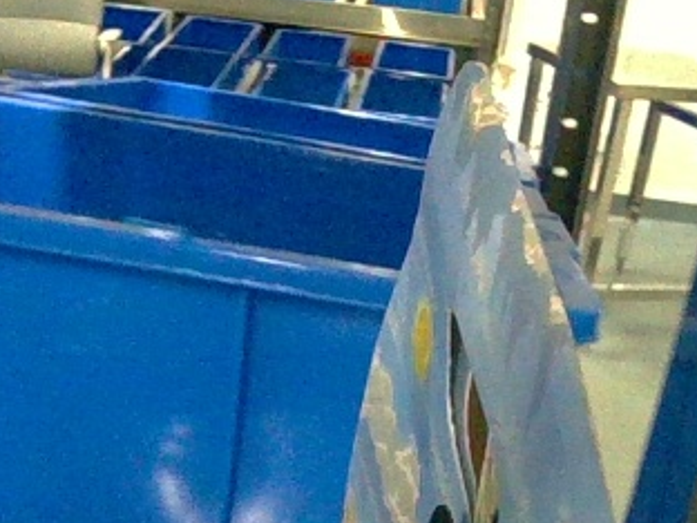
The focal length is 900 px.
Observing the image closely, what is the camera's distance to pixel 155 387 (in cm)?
38.1

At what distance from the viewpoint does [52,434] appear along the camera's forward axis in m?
0.395

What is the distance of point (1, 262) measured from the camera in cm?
37.6

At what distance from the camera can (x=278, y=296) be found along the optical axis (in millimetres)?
362

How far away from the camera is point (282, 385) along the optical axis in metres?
0.371

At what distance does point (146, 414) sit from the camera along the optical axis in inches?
15.15

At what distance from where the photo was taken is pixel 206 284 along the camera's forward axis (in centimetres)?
36.5

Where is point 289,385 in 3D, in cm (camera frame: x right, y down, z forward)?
(-2.4, 5.2, 37.1)

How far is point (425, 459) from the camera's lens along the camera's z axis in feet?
0.393

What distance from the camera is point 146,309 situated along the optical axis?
0.372 meters

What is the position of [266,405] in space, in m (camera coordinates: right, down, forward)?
(-0.034, 0.061, 0.375)

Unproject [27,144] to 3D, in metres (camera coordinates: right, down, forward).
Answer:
(-0.254, -0.092, 0.728)
